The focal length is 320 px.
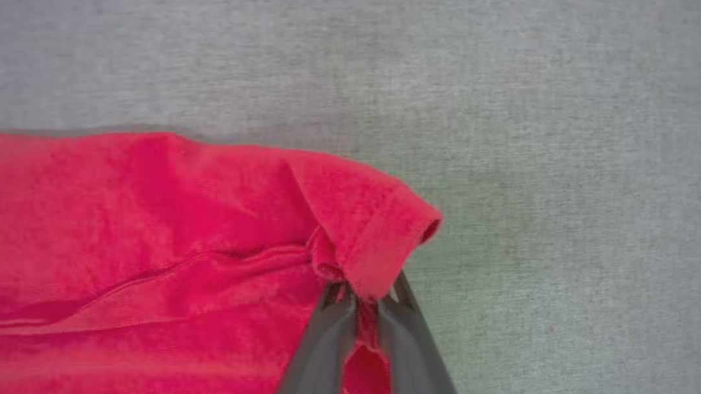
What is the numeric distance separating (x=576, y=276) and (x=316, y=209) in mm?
118

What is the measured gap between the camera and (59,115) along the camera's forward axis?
0.13 m

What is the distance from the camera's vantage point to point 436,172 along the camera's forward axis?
13.6 cm

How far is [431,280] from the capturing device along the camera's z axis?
0.14 meters

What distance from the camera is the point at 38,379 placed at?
12.3 cm

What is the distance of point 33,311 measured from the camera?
0.403ft

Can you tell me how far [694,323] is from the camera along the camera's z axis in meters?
0.13

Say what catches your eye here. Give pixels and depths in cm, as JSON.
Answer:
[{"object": "garment", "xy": [142, 243], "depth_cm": 12.3}]

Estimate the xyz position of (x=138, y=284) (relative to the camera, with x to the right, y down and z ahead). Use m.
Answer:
(-0.078, 0.032, 0.119)

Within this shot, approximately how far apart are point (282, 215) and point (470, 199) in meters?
0.08

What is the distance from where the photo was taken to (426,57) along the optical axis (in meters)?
0.14

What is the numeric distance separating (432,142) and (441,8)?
0.192 feet

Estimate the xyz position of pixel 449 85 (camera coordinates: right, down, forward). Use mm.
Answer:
(42, -47, 137)

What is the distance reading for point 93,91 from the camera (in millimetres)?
134

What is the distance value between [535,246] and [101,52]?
200 millimetres
